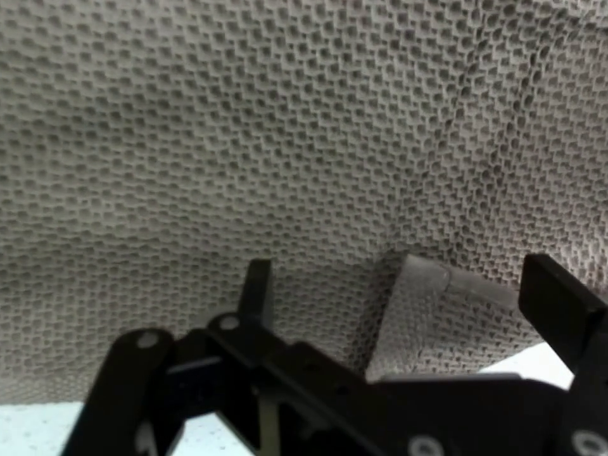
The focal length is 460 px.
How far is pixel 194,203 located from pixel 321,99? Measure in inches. My estimate is 2.3 in.
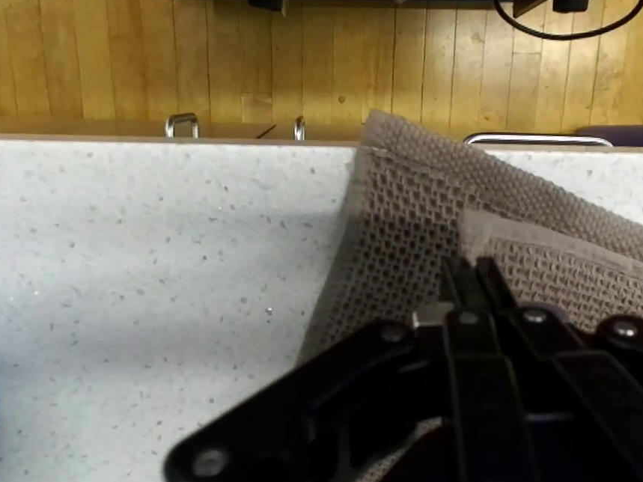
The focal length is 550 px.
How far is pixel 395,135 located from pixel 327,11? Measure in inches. My estimate is 35.0 in.
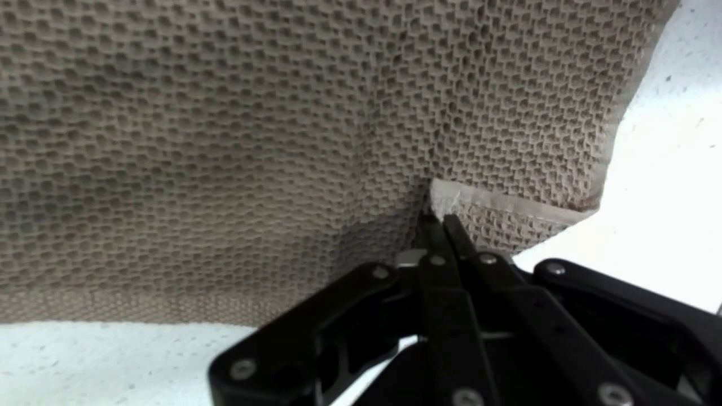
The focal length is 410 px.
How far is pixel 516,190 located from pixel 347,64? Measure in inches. My estimate is 3.9 in.
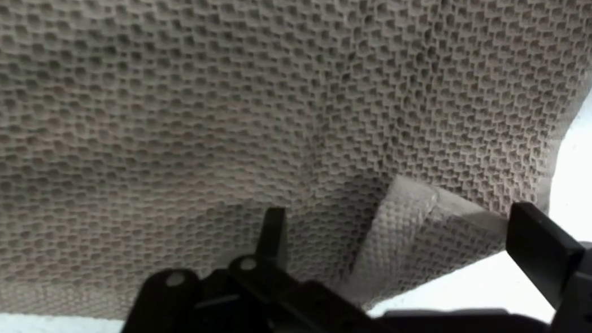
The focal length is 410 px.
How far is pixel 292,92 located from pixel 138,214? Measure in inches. My estimate is 3.1 in.
